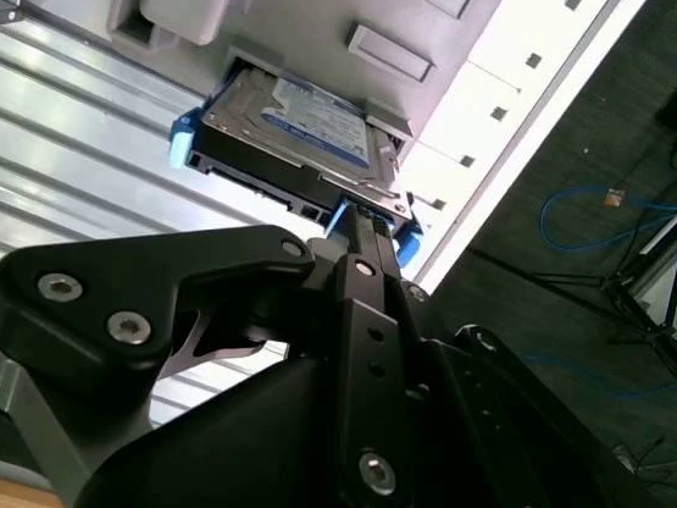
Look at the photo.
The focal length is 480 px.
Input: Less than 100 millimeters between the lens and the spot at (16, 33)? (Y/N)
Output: N
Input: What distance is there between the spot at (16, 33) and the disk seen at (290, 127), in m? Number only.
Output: 0.232
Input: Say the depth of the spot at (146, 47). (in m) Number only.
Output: 0.283
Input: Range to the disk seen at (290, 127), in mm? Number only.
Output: 235
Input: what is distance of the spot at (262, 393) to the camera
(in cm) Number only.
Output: 7.7
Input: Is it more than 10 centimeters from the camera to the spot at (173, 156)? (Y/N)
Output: Y
